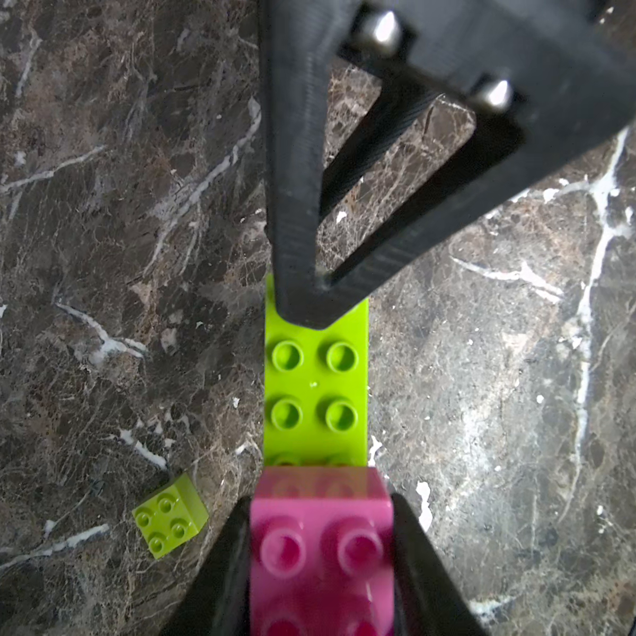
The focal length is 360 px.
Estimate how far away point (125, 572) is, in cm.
23.7
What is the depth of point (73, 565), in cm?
23.9
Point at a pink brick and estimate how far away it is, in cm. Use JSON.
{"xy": [320, 511], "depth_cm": 7.9}
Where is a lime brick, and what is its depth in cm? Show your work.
Location: (317, 363)
Edge pixels: (265, 370), (367, 371)
Span in pixels = sqrt((367 - 265)^2 + (371 - 370)^2) = 102 px
True span: about 3.1 cm
Depth = focal length * true span / span in pixels = 360 * 3.1 / 102 = 10.9 cm
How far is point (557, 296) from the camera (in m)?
0.224
